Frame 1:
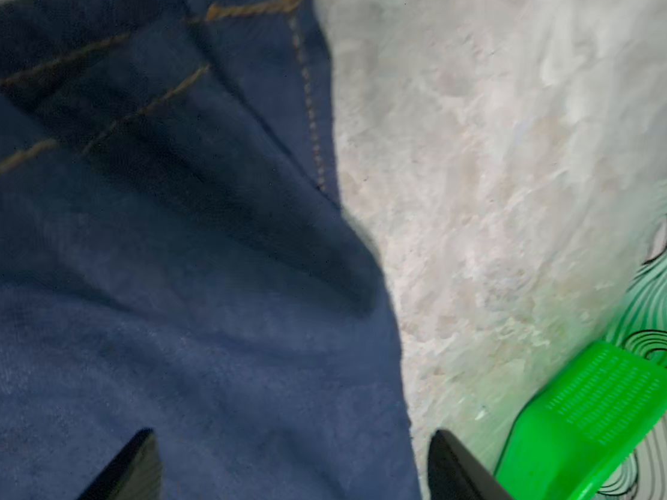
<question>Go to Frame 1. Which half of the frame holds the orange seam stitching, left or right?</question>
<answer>left</answer>
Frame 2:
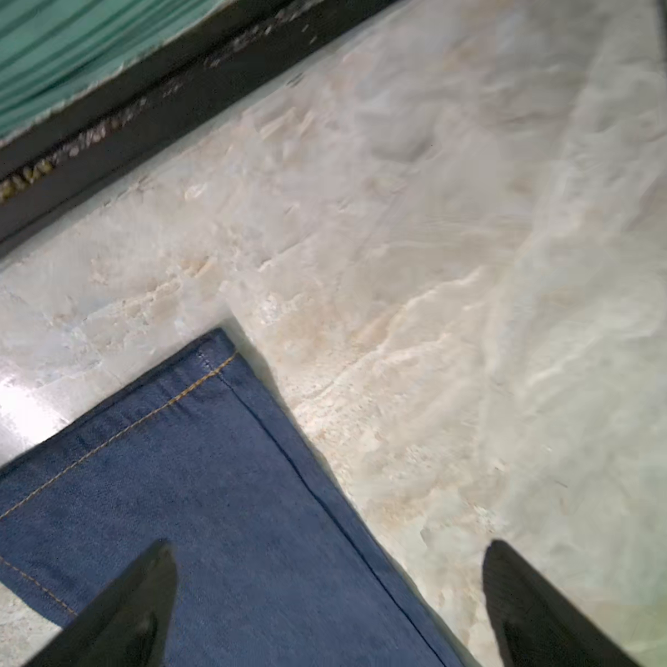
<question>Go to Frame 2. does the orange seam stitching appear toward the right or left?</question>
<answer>left</answer>
